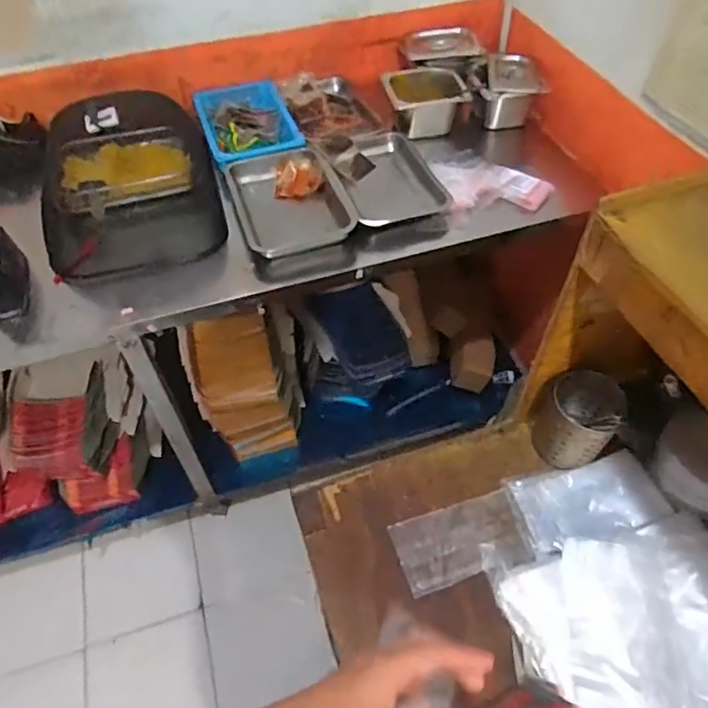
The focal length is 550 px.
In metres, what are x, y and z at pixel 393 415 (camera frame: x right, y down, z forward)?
(0.120, 0.187, 1.671)

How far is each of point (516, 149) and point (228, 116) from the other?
2.247ft

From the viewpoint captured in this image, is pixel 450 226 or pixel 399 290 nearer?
pixel 450 226

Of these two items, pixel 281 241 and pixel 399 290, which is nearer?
pixel 281 241

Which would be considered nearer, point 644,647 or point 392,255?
point 644,647

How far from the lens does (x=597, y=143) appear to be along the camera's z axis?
1.157 metres

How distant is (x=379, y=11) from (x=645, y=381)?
1119 mm

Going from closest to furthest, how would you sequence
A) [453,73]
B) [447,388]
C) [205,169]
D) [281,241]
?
[281,241] < [205,169] < [453,73] < [447,388]

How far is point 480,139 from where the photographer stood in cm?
131.6

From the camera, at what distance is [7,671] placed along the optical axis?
4.624ft

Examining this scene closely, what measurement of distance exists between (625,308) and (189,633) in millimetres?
1400

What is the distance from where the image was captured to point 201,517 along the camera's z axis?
5.373ft

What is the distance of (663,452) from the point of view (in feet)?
2.486

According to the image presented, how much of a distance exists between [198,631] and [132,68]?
1.415 m

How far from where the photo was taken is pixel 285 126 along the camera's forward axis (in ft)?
4.146

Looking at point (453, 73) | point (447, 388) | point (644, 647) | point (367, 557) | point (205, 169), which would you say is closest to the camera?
point (644, 647)

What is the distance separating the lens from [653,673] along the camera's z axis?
0.603 m

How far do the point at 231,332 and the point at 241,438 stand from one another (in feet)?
1.074

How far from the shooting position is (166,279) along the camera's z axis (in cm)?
115.0

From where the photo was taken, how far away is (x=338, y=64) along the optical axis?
1.412 metres

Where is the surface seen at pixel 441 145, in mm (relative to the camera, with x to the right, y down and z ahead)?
(203, -481, 1270)

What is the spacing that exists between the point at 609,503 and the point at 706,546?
0.118m

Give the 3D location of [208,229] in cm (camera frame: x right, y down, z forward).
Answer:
(-30.8, -26.4, 116.6)
